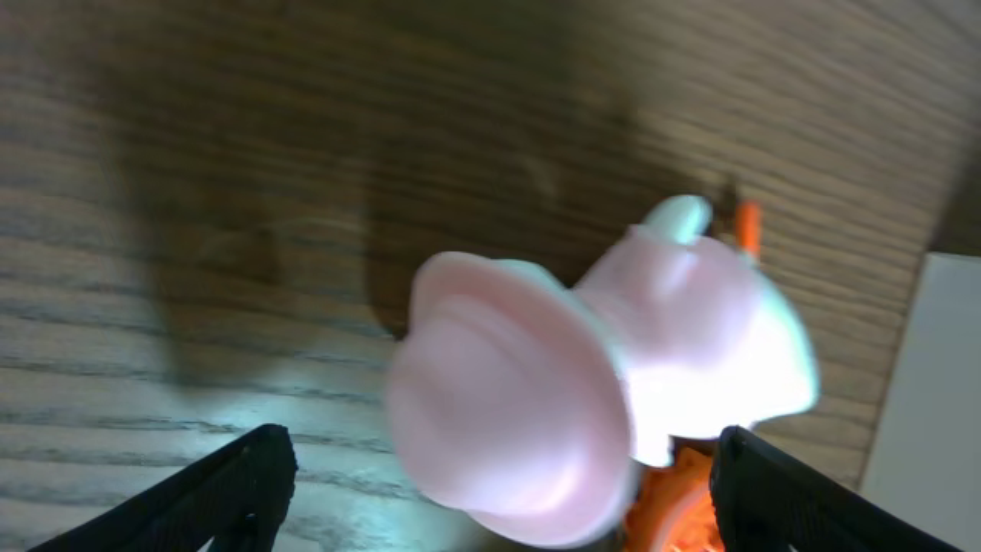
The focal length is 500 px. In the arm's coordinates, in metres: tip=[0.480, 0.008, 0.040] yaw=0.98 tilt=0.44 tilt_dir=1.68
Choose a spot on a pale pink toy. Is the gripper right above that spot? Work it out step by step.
Pale pink toy: pixel (554, 377)
Spot straight below the gripper: (482, 444)
Gap right in the image ~ 0.012 m
Gap up in the image ~ 0.015 m
Image right, in the arm's axes = (cos(yaw), sin(yaw)) = (cos(0.98), sin(0.98)) = (0.557, 0.830)
Image up, in the arm's axes = (-sin(yaw), cos(yaw)) = (-0.830, 0.557)
Move = gap right * image right + gap up * image up = 0.012 * (0.557, 0.830) + 0.015 * (-0.830, 0.557) = (-0.006, 0.018) m
Goal = tip + move = (0.480, 0.008) + (-0.006, 0.018) = (0.474, 0.026) m
Length of the move = sqrt((-0.006)**2 + 0.018**2) = 0.019 m
Lined up (within 0.02 m)? 0.019 < 0.02, so yes
